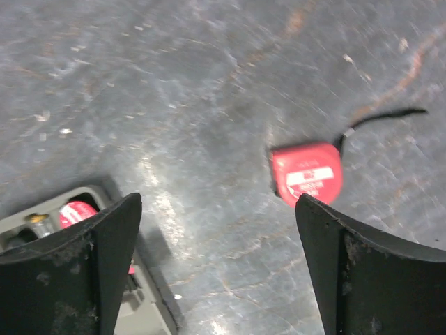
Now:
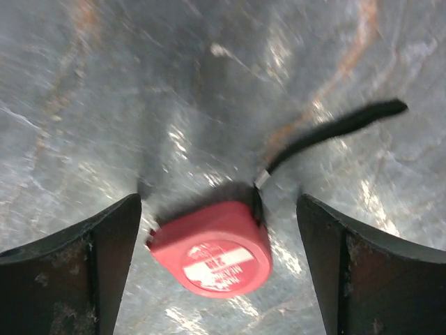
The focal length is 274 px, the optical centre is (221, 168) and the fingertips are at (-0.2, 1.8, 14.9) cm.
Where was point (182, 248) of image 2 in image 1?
[294, 159]
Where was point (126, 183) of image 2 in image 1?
[267, 115]
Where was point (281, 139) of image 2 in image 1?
[361, 114]
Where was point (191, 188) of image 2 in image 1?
[303, 130]
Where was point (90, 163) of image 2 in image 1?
[254, 96]
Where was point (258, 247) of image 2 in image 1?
[338, 170]
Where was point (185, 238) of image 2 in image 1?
[298, 152]
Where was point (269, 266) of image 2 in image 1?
[340, 186]
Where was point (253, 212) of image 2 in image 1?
[339, 149]
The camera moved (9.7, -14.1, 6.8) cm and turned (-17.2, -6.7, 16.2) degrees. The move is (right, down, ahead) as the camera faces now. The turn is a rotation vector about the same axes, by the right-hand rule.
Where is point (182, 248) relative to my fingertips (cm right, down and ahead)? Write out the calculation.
Same point in image 1: (294, 159)
Lens distortion: small
Corrected for the turn = (294, 159) rotated by (17.2, 6.7, -16.2) degrees = (317, 44)
Parallax in y = 44 − 248 = -204 px
Pixels from centre = 44 − 168 = -124 px
Depth = (focal length × move down − pixels from centre × move ahead) / parallax = (274 × (-14.1) − (-124) × 6.8) / (-204) = (-3863.4 − (-843.2)) / (-204) = -3020.2 / (-204) = 14.8 cm
Right of the camera = (x − centre x) × depth / focal length = (182 − 221) × 14.8 / 274 = -2.1 cm
Down from the camera = (y − centre y) × depth / focal length = (248 − 168) × 14.8 / 274 = 4.3 cm
From the fingertips = (right, down, depth) − fingertips = (-2.1, 4.3, 14.8) − (-0.2, 1.8, 14.9) = (-1.9, 2.5, -0.1) cm
Is that point where the fingertips would close? maybe
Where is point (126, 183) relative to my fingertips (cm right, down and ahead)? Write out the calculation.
Same point in image 1: (267, 115)
Lens distortion: small
Corrected for the turn = (267, 115) rotated by (17.2, 6.7, -16.2) degrees = (276, 2)
Parallax in y = 2 − 183 = -181 px
Pixels from centre = 2 − 168 = -166 px
Depth = (focal length × move down − pixels from centre × move ahead) / parallax = (274 × (-14.1) − (-166) × 6.8) / (-181) = (-3863.4 − (-1128.8)) / (-181) = -2734.6 / (-181) = 15.1 cm
Right of the camera = (x − centre x) × depth / focal length = (126 − 221) × 15.1 / 274 = -5.2 cm
Down from the camera = (y − centre y) × depth / focal length = (183 − 168) × 15.1 / 274 = 0.8 cm
From the fingertips = (right, down, depth) − fingertips = (-5.2, 0.8, 15.1) − (-0.2, 1.8, 14.9) = (-5.0, -1.0, 0.2) cm
Is that point where the fingertips would close? no
